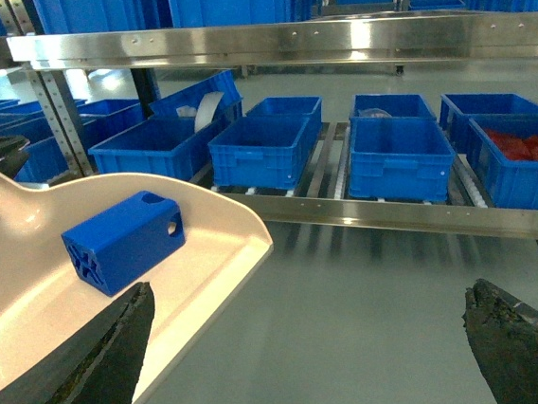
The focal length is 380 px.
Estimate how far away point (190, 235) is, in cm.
35.1
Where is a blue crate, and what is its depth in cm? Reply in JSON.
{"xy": [413, 163], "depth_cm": 118.5}
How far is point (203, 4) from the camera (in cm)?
98.4
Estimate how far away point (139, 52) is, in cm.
108.2
